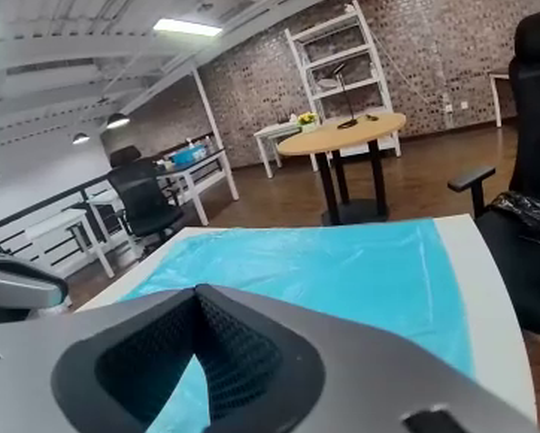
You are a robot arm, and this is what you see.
Input: When you look at this photo, can you tell me which of the two, pixel <81, 287> or pixel <254, 206>, is positioned farther away from the camera that took it?
Output: pixel <254, 206>
Input: What's the distance to the bag seen at <345, 275> from the camera position in m? Just the number.
Output: 0.43
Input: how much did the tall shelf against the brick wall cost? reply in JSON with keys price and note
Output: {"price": null, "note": "can't tell the price from a photo"}
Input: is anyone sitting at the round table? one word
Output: No
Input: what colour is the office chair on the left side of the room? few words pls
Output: Black
